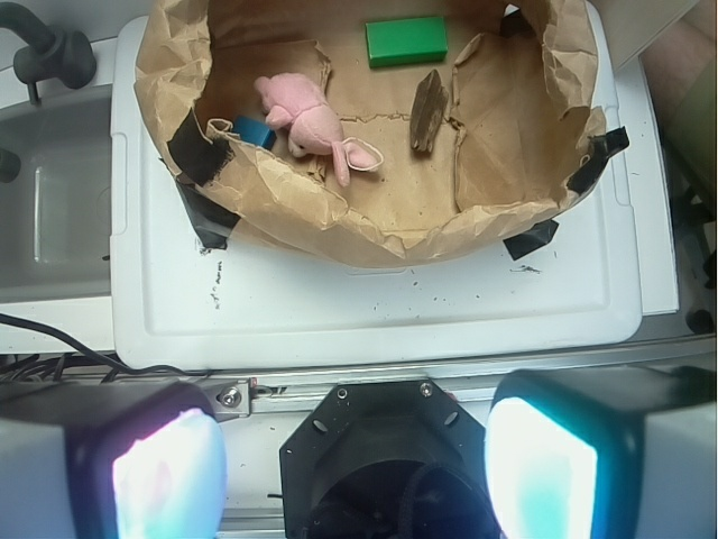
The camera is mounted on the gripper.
What's the range from the camera to the brown paper bag near (370, 224)? Tell me briefly. Estimated at 16.6 centimetres.
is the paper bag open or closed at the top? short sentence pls The paper bag is open at the top.
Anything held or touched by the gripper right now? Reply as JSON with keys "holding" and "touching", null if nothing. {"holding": null, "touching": null}
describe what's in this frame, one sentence A wrist camera looks down past two glowing gripper fingers at a cut-down brown paper bag on a white plastic surface, with a pink plush rabbit, a green block, a blue block and a brown wood-like piece inside.
Can you tell me whether the spot at (270, 222) or the spot at (352, 283) is closer to the camera? Answer in a sentence. That would be the spot at (270, 222).
